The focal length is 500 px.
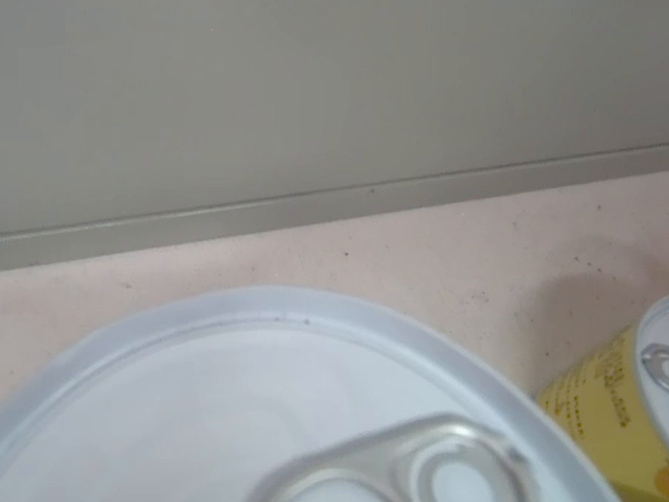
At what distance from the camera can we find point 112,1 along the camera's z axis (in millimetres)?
134

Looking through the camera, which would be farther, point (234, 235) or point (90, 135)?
point (234, 235)

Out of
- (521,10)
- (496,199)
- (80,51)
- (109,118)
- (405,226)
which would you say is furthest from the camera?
(496,199)

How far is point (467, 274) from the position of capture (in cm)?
25.4

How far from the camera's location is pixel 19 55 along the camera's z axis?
0.442 ft

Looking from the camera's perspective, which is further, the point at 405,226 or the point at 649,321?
the point at 405,226

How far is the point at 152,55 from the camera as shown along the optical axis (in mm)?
151

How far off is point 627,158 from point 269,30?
23.6 centimetres

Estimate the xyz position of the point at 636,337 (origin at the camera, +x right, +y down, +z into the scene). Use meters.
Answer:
(0.094, 0.026, 0.176)

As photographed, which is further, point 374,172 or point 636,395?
point 374,172

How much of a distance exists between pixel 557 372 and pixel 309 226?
12.6cm

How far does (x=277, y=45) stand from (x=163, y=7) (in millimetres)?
40

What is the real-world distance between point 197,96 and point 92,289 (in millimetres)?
93

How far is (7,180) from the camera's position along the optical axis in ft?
0.544

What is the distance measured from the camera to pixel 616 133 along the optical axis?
0.287 meters

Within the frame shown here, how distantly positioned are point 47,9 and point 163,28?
33 millimetres

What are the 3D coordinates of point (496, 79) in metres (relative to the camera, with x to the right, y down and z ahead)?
(0.065, -0.067, 0.220)

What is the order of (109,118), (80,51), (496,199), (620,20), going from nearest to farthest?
(80,51) → (109,118) → (620,20) → (496,199)

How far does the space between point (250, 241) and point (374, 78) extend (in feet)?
0.294

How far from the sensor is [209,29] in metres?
0.153

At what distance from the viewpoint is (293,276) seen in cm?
23.0

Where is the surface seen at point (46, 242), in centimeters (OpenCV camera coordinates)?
(-12.4, -0.3, 19.6)

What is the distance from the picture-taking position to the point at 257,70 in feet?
0.562
